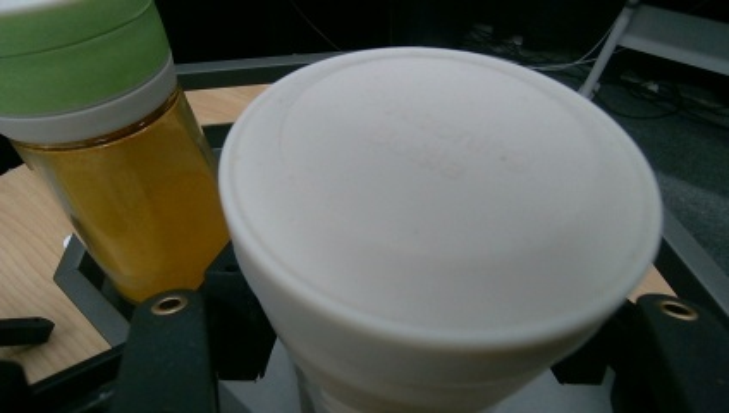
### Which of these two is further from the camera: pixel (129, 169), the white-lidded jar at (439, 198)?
Pixel (129, 169)

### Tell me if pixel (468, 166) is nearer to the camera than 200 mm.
Yes

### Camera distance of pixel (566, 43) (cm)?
225.9 cm

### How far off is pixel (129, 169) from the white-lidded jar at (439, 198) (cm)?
10.3 cm

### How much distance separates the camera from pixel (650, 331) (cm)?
6.7 cm

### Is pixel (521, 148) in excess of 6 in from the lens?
No

